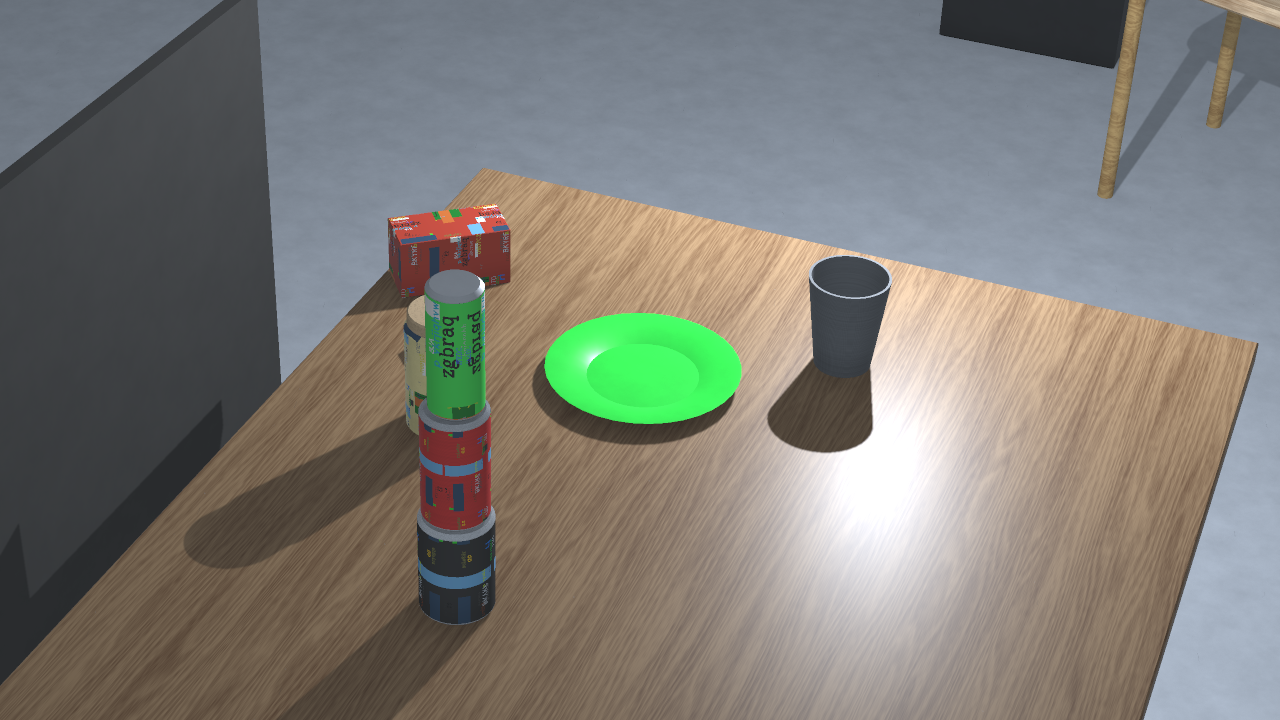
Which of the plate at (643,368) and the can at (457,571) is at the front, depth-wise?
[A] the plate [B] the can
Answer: B
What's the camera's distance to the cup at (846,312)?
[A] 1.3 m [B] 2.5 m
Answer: B
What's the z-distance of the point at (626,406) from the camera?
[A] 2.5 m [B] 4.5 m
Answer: A
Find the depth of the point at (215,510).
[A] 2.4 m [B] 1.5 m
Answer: A
